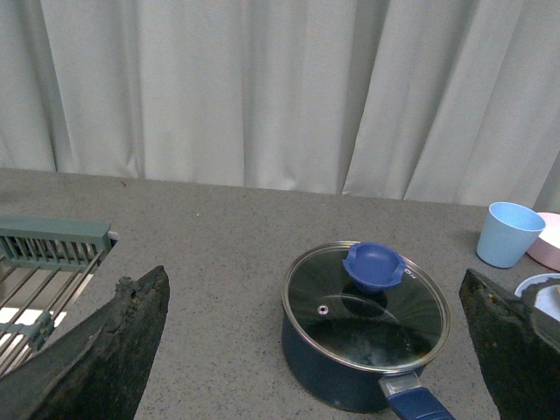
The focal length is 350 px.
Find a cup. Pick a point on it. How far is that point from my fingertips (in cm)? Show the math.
Where the fingertips would meet: pixel (315, 279), depth: about 10.2 cm
Cup: pixel (512, 227), depth: about 50.2 cm
Ahead = object depth - fingertip depth = 50.2 - 10.2 = 40.0 cm
Right of the fingertips: about 32.7 cm
Down from the fingertips: about -0.2 cm
Distance = sqrt(ahead^2 + right^2 + down^2) = sqrt(40.0^2 + 32.7^2 + (-0.2)^2) = 51.7 cm
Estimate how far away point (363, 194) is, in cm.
70.9
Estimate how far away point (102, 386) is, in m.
0.07
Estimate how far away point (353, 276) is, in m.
0.32
